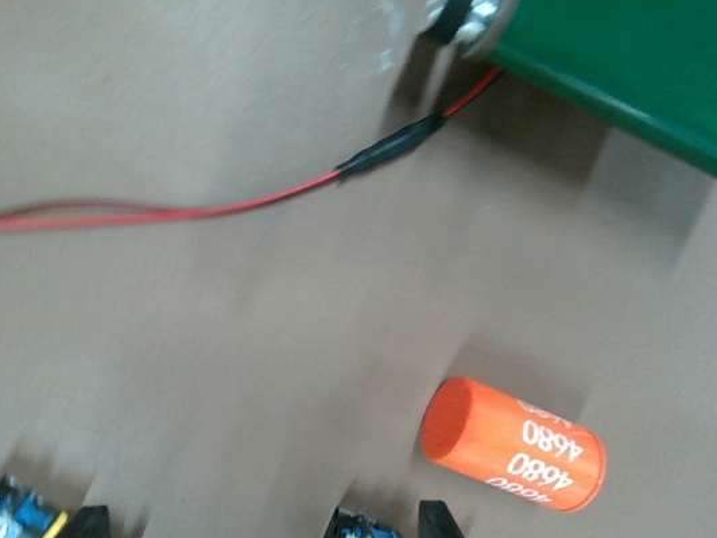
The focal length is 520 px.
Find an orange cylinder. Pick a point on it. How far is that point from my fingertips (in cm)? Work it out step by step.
Where the fingertips would meet: at (267, 514), depth ≈ 16.4 cm
Orange cylinder: at (483, 433), depth ≈ 24.5 cm
Ahead = object depth - fingertip depth = 24.5 - 16.4 = 8.1 cm
Right of the fingertips ≈ 9.6 cm
Down from the fingertips ≈ -0.8 cm
Distance = sqrt(ahead^2 + right^2 + down^2) = sqrt(8.1^2 + 9.6^2 + (-0.8)^2) = 12.6 cm
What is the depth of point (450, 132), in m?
0.265
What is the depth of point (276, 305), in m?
0.266
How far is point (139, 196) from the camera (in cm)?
25.0
